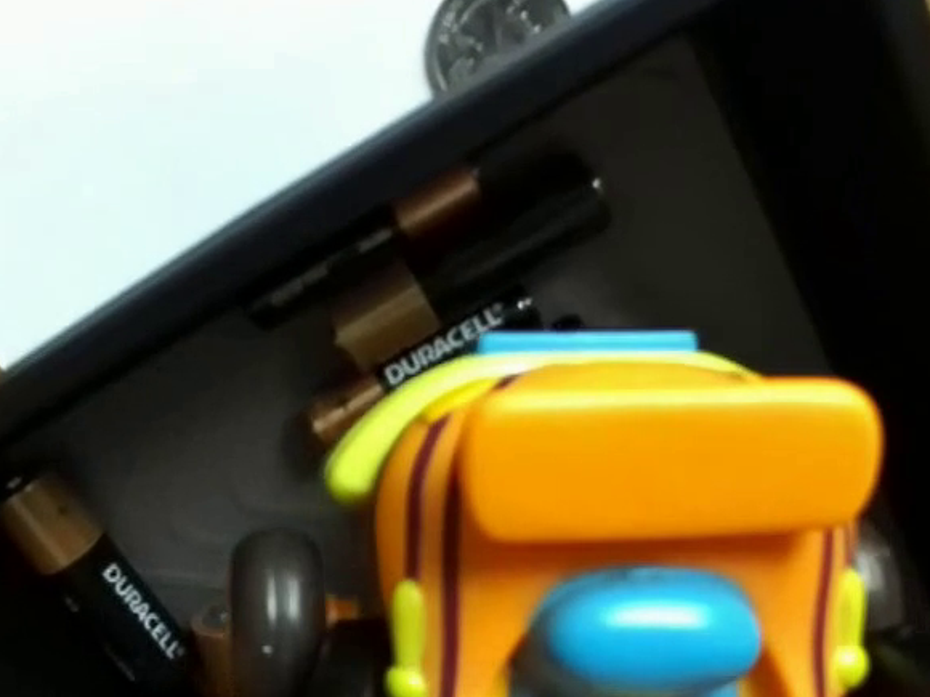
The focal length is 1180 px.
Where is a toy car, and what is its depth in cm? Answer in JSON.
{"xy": [645, 638], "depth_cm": 13.5}
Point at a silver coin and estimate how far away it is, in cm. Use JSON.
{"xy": [493, 24], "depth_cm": 18.6}
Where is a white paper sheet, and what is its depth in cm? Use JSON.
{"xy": [48, 101], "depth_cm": 18.5}
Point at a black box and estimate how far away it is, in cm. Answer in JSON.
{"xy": [916, 295], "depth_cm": 18.3}
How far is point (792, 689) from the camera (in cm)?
14.6
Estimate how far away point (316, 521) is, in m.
0.22
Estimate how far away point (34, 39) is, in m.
0.18
